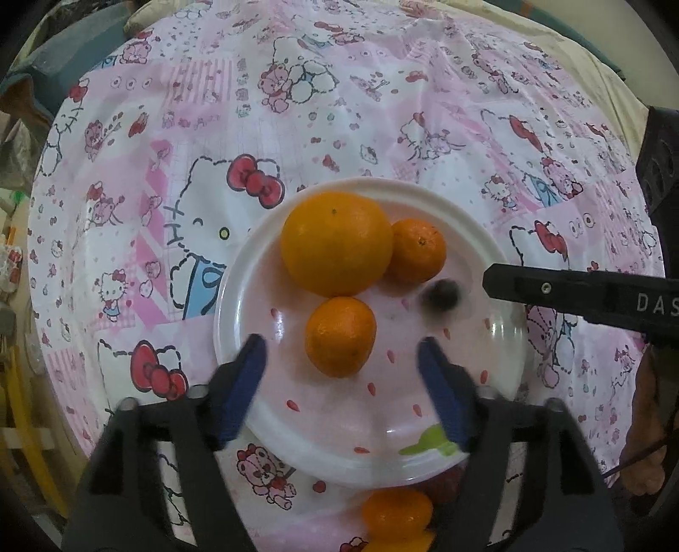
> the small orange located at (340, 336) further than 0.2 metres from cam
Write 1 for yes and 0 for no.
0
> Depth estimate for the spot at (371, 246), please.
The photo places the spot at (371, 246) at a depth of 0.137 metres.
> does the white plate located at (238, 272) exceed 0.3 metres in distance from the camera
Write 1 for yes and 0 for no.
0
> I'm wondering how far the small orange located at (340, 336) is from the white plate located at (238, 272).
The vector from the white plate located at (238, 272) to the small orange located at (340, 336) has a length of 0.072 metres.
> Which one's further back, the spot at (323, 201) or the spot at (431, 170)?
Of the two, the spot at (323, 201) and the spot at (431, 170), the farther is the spot at (431, 170).
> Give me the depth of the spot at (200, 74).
The spot at (200, 74) appears at a camera distance of 0.211 metres.
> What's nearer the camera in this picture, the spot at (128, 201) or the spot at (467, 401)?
When the spot at (128, 201) and the spot at (467, 401) are compared by distance to the camera, the closer is the spot at (467, 401).
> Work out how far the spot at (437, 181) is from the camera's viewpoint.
The camera is separated from the spot at (437, 181) by 0.202 metres.
